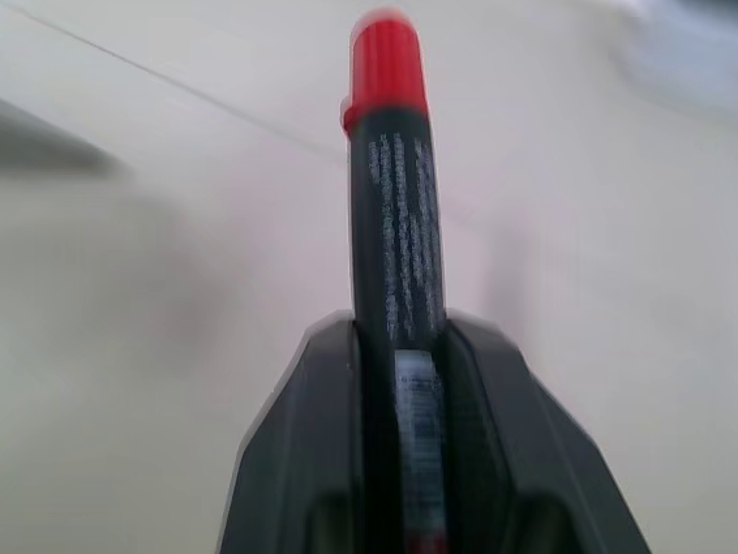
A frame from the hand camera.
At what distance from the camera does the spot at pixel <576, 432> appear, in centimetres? 6.2 cm.
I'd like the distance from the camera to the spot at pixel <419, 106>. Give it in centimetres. 10.0 cm.
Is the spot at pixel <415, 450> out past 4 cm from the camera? Yes.
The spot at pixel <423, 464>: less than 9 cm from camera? Yes.
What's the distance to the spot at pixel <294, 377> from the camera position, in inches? 2.7 in.
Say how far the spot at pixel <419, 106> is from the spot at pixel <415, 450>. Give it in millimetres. 64 mm.
